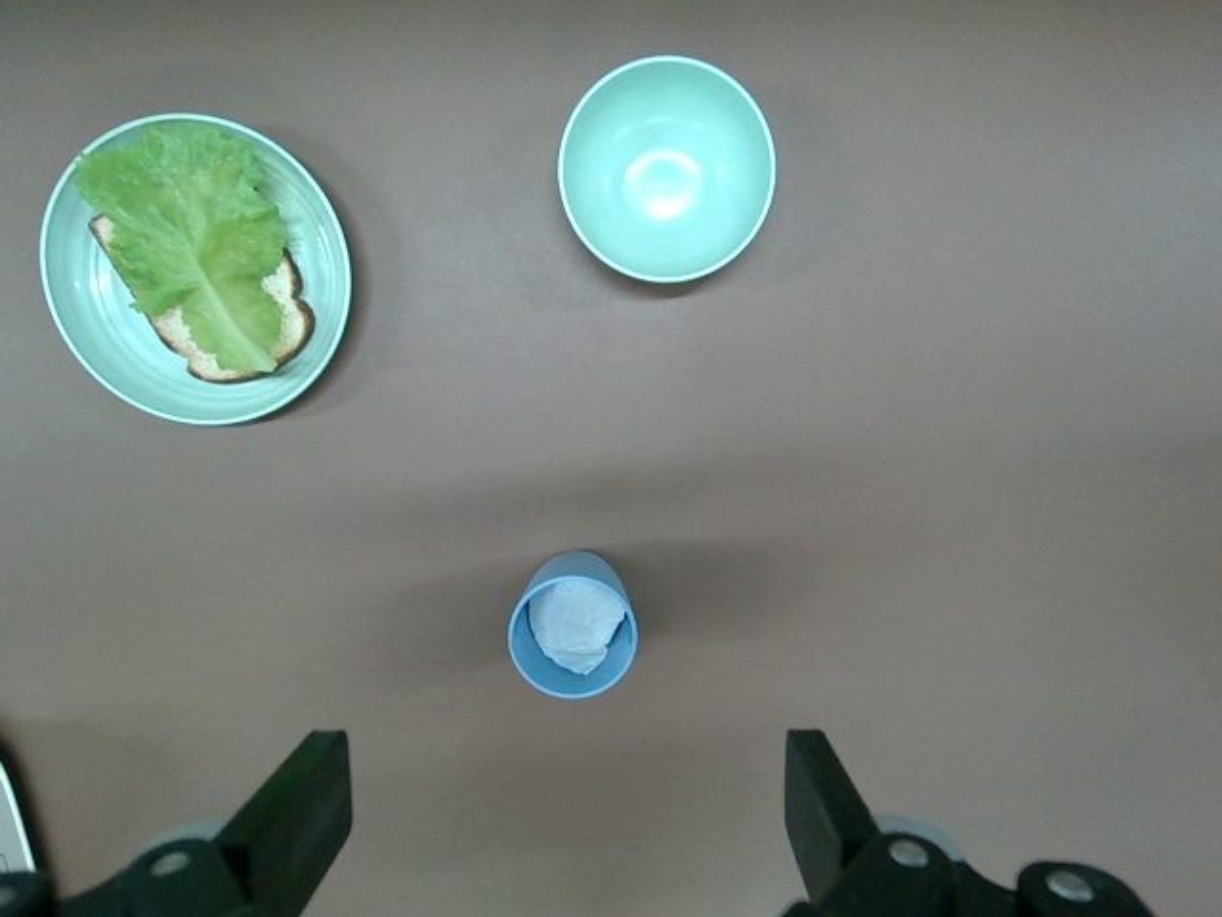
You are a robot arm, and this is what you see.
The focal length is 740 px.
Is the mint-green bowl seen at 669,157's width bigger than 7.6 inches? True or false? false
